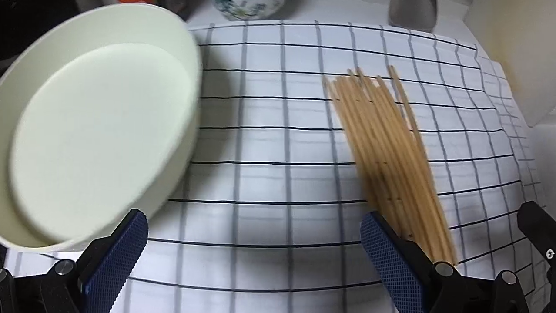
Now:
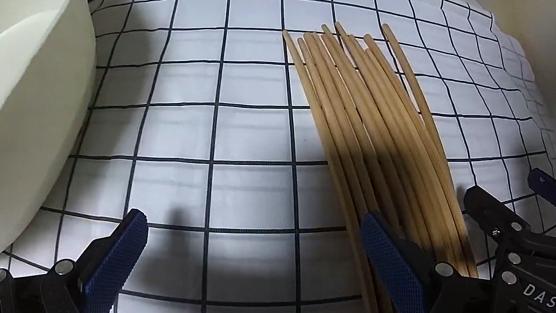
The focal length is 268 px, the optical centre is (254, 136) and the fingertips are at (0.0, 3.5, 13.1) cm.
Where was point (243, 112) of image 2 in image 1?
[300, 132]
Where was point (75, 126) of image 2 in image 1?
[182, 141]
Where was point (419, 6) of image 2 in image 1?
[417, 47]
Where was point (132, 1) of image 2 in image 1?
[206, 43]
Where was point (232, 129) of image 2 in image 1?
[295, 144]
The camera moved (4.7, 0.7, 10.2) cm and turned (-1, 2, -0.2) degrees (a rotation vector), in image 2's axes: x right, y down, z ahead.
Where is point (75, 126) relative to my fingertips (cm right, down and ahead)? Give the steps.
In image 1: (182, 141)
Lens distortion: too large to triangulate
Estimated depth ≈ 14.0 cm
Right of the camera ≈ -11.2 cm
Down from the camera ≈ -0.7 cm
Offset = (right, down, depth) - fingertips = (-11.2, -0.7, 14.0) - (0.0, 3.5, 13.1) = (-11.2, -4.2, 0.9) cm
Would the fingertips close on that exact spot? no
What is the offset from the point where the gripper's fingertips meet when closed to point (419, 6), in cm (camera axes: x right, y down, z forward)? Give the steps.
In image 1: (417, 47)
Lens distortion: too large to triangulate
Estimated depth ≈ 22.3 cm
Right of the camera ≈ 17.8 cm
Down from the camera ≈ -14.0 cm
Offset = (right, down, depth) - fingertips = (17.8, -14.0, 22.3) - (0.0, 3.5, 13.1) = (17.8, -17.5, 9.2) cm
Would the fingertips close on that exact spot? no
